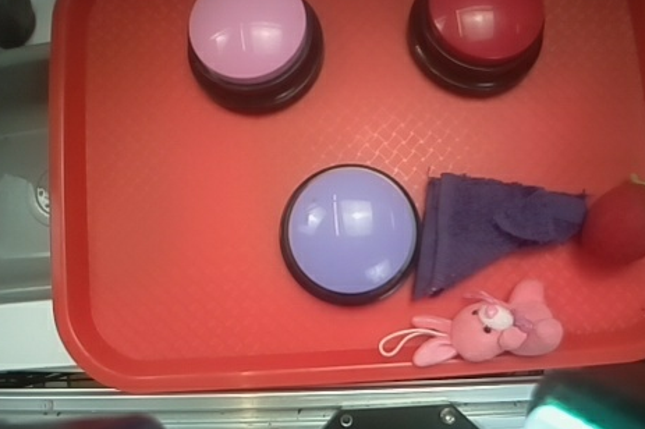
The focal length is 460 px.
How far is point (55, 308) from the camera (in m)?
0.276
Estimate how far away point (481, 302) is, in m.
0.276
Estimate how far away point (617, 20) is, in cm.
30.7
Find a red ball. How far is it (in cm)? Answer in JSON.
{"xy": [624, 229], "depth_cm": 26.6}
